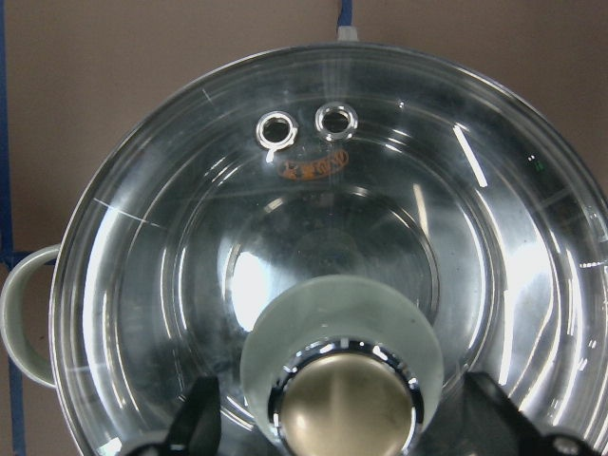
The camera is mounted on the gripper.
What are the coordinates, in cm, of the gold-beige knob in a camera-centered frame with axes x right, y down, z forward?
(1.0, 4.9, 12.0)

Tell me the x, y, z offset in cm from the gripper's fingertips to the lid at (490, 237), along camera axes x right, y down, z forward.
(8.2, -5.4, 6.6)

